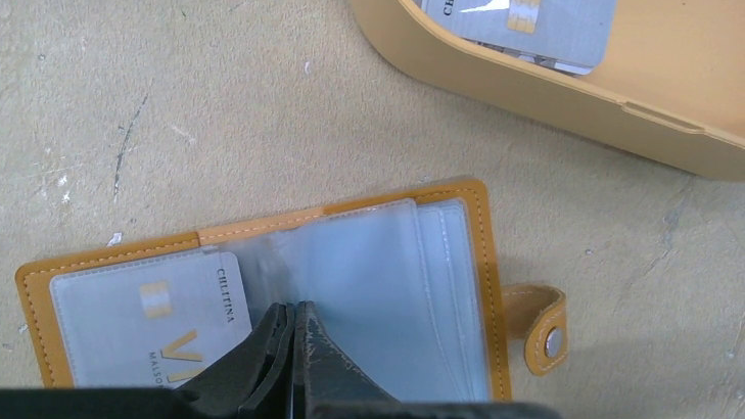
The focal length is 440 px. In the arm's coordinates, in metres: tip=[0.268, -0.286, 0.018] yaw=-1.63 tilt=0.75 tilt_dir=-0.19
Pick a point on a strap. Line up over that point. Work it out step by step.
Strap: at (542, 320)
Spot straight below the gripper: (293, 307)
Gap right in the picture ≈ 0.079 m
Gap up in the picture ≈ 0.000 m
Picture right, in the arm's axes = (cos(yaw), sin(yaw)) = (cos(-1.63), sin(-1.63)) = (-0.059, -0.998)
Picture up, in the arm's axes = (-sin(yaw), cos(yaw)) = (0.998, -0.059)
Move = gap right × picture right + gap up × picture up = 0.079 × (-0.059, -0.998) + 0.000 × (0.998, -0.059) = (-0.005, -0.079) m
Goal = tip + move = (0.268, -0.286) + (-0.005, -0.079) = (0.263, -0.365) m
Length of the move = √((-0.005)² + (-0.079)²) = 0.079 m
Lined up already (within 0.02 m)? 0.079 ≥ 0.02, so no
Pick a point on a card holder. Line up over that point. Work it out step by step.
Card holder: at (451, 203)
Spot straight below the gripper: (293, 307)
Gap right in the picture ≈ 0.055 m
Gap up in the picture ≈ 0.037 m
Picture right, in the arm's axes = (cos(yaw), sin(yaw)) = (cos(-1.63), sin(-1.63)) = (-0.059, -0.998)
Picture up, in the arm's axes = (-sin(yaw), cos(yaw)) = (0.998, -0.059)
Move = gap right × picture right + gap up × picture up = 0.055 × (-0.059, -0.998) + 0.037 × (0.998, -0.059) = (0.034, -0.057) m
Goal = tip + move = (0.268, -0.286) + (0.034, -0.057) = (0.302, -0.343) m
Length of the move = √(0.034² + (-0.057)²) = 0.066 m
Lined up already (within 0.02 m)? 0.066 ≥ 0.02, so no
